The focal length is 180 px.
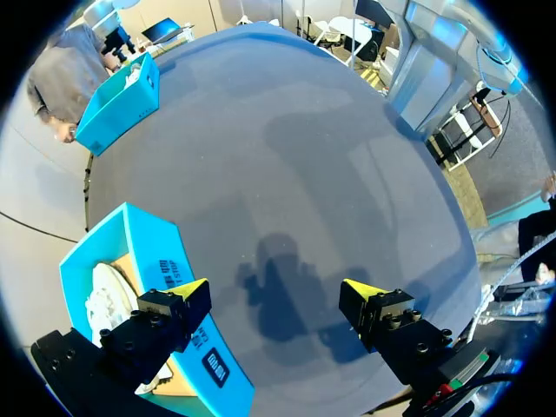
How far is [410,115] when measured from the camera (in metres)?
0.581

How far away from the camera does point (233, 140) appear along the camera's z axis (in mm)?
369

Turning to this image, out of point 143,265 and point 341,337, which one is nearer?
point 143,265

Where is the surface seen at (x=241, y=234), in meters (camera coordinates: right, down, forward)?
(-0.060, 0.037, 0.314)

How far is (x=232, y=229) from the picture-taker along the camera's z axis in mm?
316

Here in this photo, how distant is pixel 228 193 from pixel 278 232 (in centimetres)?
11.8

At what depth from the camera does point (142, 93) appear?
339 millimetres

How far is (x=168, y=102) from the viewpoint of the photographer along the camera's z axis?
16.98 inches

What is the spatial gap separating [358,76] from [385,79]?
180.0 centimetres

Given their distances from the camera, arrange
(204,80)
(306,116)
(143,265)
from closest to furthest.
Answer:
(143,265) < (306,116) < (204,80)

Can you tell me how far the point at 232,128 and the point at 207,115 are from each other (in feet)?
0.315

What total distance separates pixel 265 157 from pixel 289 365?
40.1 centimetres

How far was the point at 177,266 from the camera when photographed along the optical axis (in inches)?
10.15

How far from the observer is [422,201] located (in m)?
0.319

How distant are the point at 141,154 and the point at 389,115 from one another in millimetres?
689

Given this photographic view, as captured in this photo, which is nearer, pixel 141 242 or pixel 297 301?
pixel 141 242

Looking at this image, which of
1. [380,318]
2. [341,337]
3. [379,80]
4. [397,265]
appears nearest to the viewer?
[380,318]

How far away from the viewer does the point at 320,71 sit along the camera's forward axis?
0.443 m

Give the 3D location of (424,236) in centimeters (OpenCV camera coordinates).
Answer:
(31.7, 5.2, 29.8)

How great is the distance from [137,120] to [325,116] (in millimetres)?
566

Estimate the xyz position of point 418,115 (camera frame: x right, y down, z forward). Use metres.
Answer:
(0.637, -0.439, 0.553)

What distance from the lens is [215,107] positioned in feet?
1.326

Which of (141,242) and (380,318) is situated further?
(141,242)
